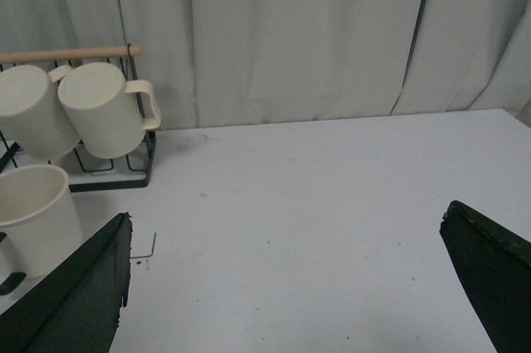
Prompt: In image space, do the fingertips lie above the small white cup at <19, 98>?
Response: No.

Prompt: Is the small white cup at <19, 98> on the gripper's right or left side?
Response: left

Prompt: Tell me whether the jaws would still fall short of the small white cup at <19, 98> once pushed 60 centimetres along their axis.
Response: No.

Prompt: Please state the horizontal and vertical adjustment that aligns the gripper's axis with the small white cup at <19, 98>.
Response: 25.5 centimetres left and 11.2 centimetres down.

